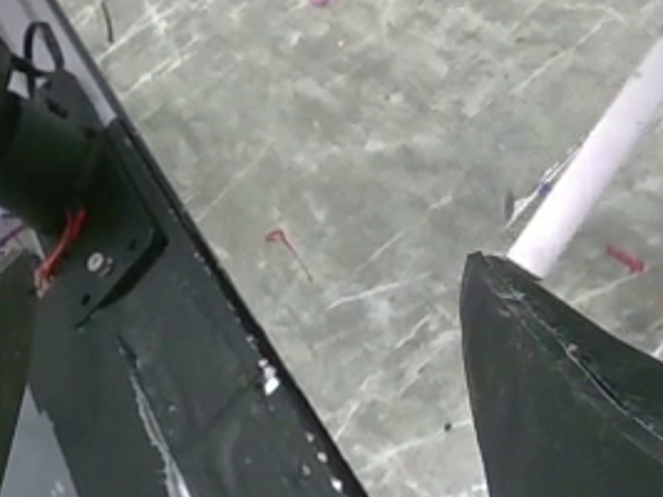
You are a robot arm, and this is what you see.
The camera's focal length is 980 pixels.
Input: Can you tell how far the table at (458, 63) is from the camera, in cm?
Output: about 42.8 cm
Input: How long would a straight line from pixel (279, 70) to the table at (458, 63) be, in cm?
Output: about 11.3 cm
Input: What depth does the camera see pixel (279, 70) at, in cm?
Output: about 50.4 cm
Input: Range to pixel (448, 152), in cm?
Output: about 41.3 cm
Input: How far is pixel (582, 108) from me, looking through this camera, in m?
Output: about 0.381 m
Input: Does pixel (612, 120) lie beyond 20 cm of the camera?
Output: yes
